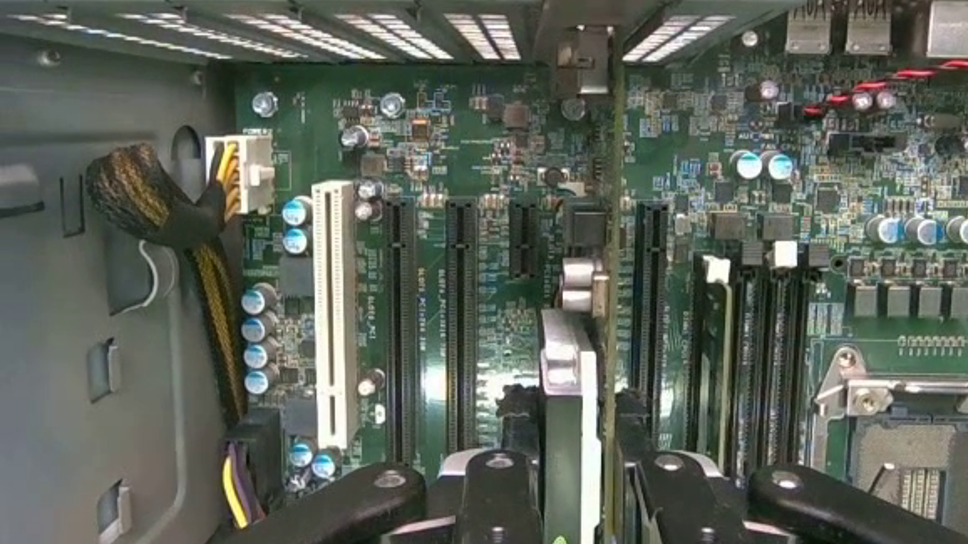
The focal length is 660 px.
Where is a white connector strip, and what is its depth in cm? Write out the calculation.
Pixel: (335, 312)
Edge pixels: (333, 181), (337, 449)
Apparent span = sqrt((337 - 333)**2 + (449 - 181)**2) = 268 px
Actual span ~ 8.7 cm
Depth = focal length * actual span / apparent span = 660 * 8.7 / 268 = 21.4 cm
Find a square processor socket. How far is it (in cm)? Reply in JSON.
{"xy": [913, 429], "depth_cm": 22.0}
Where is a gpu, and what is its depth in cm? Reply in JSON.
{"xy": [571, 429], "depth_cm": 13.1}
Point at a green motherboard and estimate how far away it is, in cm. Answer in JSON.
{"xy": [486, 136], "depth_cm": 21.5}
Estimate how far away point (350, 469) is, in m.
0.227
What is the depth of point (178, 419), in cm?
19.8
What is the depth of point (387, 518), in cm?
9.2
